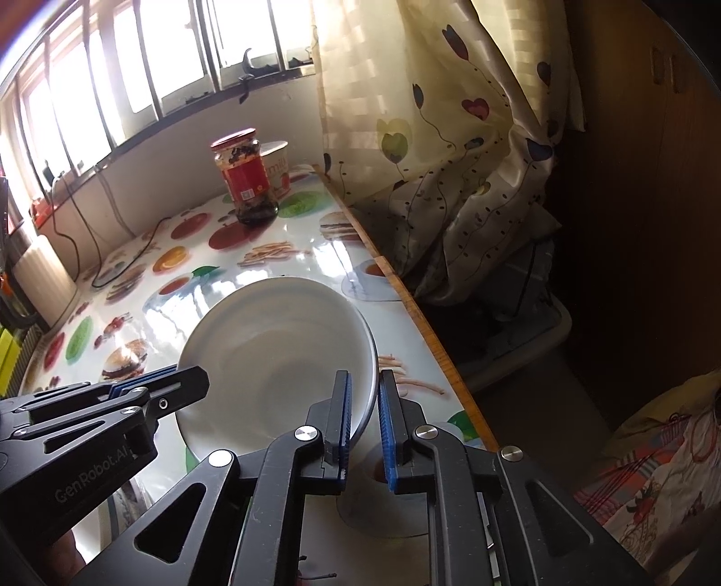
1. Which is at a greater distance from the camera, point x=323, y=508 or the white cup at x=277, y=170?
white cup at x=277, y=170
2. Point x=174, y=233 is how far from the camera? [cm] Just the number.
43.0
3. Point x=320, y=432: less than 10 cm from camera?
yes
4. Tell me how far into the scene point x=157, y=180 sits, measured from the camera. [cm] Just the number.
44.9
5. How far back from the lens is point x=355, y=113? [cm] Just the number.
37.8
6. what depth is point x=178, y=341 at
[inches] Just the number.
9.3
